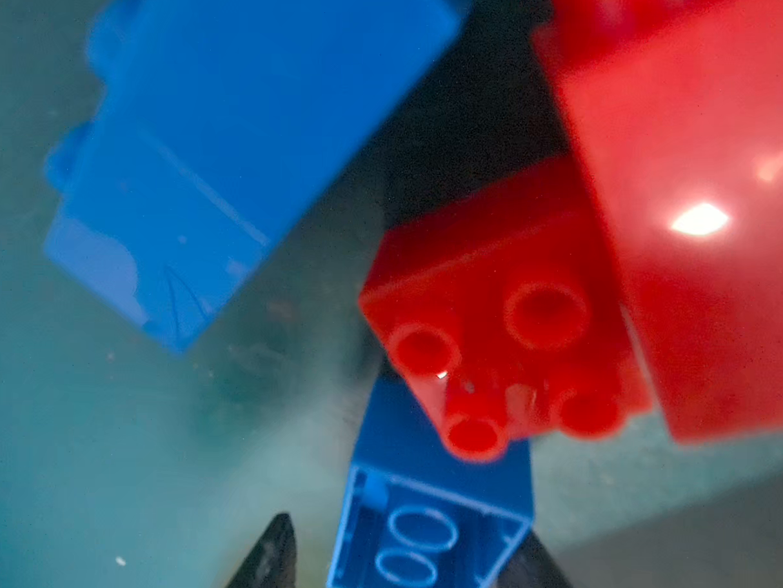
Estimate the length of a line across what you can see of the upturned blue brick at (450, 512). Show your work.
True size: about 3.2 cm
Edge pixels: (348, 477), (524, 537)
Size in pixels = sqrt((524 - 348)^2 + (537 - 477)^2) = 186 px
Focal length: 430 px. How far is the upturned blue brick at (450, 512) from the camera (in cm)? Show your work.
Depth = focal length * true size / size in pixels = 430 * 3.2 / 186 = 7.4 cm
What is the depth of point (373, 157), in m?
0.069
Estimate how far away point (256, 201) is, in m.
0.041
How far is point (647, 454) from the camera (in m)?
0.090
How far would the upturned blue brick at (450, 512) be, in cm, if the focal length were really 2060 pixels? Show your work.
Depth = focal length * true size / size in pixels = 2060 * 3.2 / 186 = 35.4 cm
